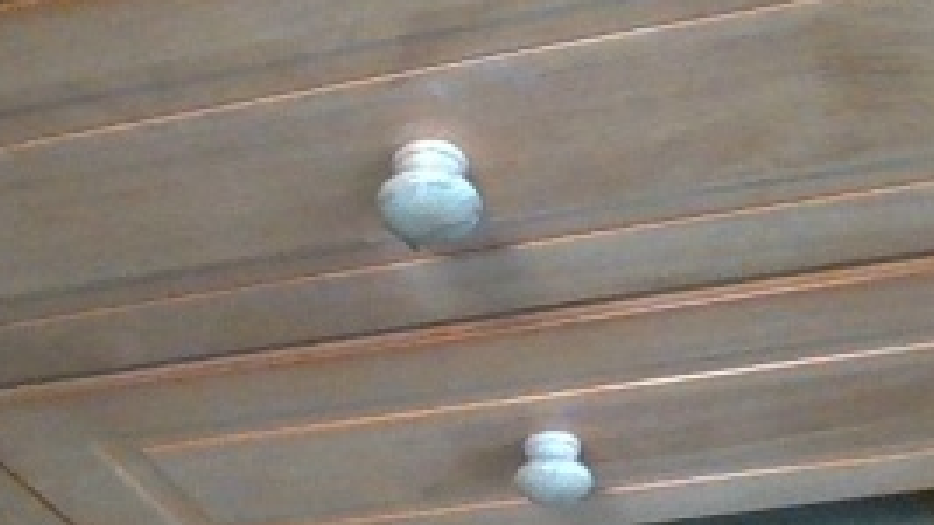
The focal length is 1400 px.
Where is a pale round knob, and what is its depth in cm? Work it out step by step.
Pixel: (428, 204)
Endpoints: (430, 141), (430, 246)
Size in pixels = 246 − 141 = 105 px
Real size ≈ 2.5 cm
Distance from the camera = focal length × real size ÷ size in pixels = 1400 × 2.5 ÷ 105 = 33.3 cm
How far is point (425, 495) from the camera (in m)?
0.491
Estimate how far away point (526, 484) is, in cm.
44.7
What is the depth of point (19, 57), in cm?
30.4
